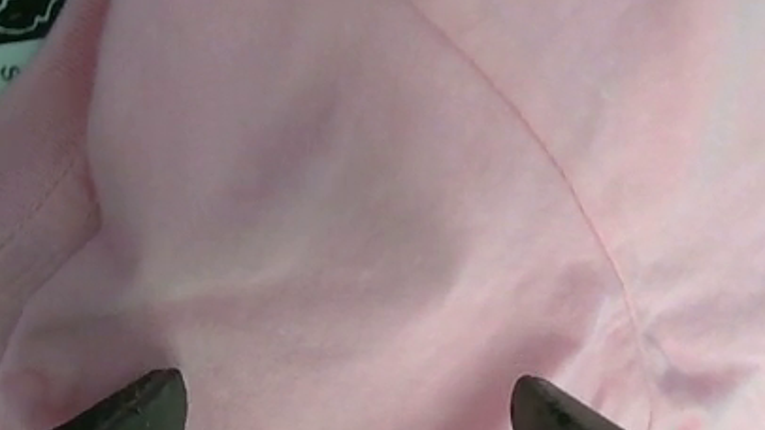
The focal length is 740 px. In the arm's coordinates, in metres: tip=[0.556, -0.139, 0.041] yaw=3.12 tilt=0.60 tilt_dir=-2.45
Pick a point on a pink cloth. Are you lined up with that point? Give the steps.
Pink cloth: at (385, 129)
Where the gripper would land, going straight down: (301, 338)
Error right in the picture ≈ 0.019 m
Error up in the picture ≈ 0.046 m
Picture right, in the arm's axes = (cos(yaw), sin(yaw)) = (cos(3.12), sin(3.12)) = (-1.000, 0.022)
Picture up, in the arm's axes = (-sin(yaw), cos(yaw)) = (-0.022, -1.000)
Move = error right × picture right + error up × picture up = 0.019 × (-1.000, 0.022) + 0.046 × (-0.022, -1.000) = (-0.020, -0.046) m
Goal = tip + move = (0.556, -0.139) + (-0.020, -0.046) = (0.536, -0.185) m
Distance to move = √((-0.020)² + (-0.046)²) = 0.050 m
Lined up (within 0.02 m)? 0.050 ≥ 0.02, so no
